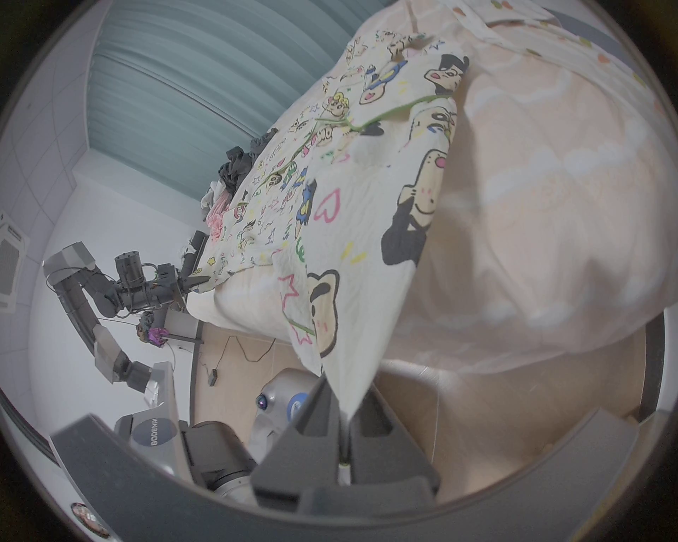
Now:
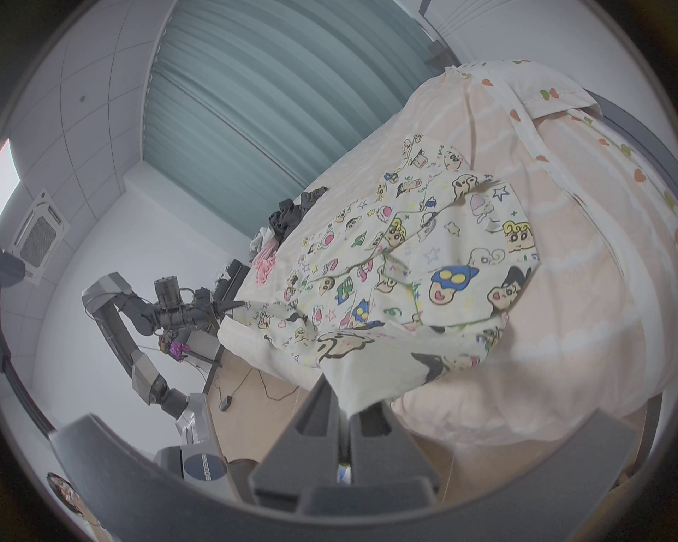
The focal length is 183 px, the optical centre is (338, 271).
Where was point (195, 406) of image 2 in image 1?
[158, 375]
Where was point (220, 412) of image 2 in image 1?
[209, 387]
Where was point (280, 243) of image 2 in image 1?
[233, 195]
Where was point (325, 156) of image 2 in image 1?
[278, 103]
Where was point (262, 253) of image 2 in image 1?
[215, 208]
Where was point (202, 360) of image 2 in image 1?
[183, 340]
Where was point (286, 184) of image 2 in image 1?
[239, 139]
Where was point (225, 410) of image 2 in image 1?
[213, 384]
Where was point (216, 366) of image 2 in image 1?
[198, 343]
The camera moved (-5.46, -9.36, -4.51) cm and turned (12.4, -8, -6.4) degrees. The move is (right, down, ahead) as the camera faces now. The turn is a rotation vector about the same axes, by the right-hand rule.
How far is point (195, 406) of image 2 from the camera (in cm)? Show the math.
Same point in image 1: (158, 375)
Lens distortion: too large to triangulate
Depth: about 35.3 cm
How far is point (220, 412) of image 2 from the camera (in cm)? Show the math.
Same point in image 1: (209, 387)
Lens distortion: too large to triangulate
Depth: about 138.5 cm
